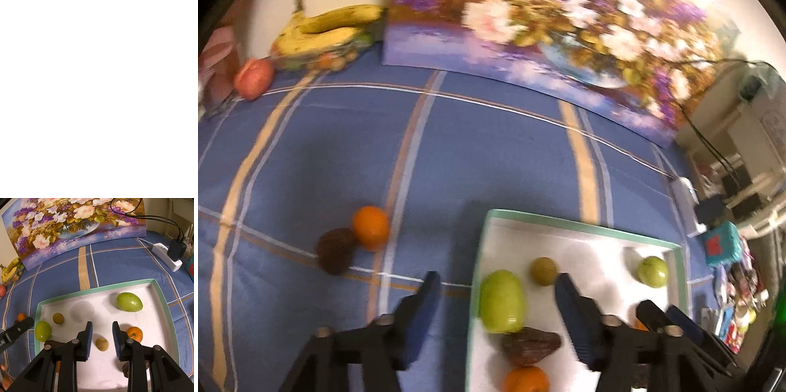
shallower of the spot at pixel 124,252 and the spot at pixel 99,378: the spot at pixel 99,378
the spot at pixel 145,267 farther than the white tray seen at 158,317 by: 67 millimeters
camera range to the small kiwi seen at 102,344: 142 millimeters
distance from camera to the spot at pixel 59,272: 276 millimeters
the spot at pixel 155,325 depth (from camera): 152 millimeters
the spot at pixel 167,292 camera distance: 177 millimeters
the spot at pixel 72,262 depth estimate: 284 millimeters
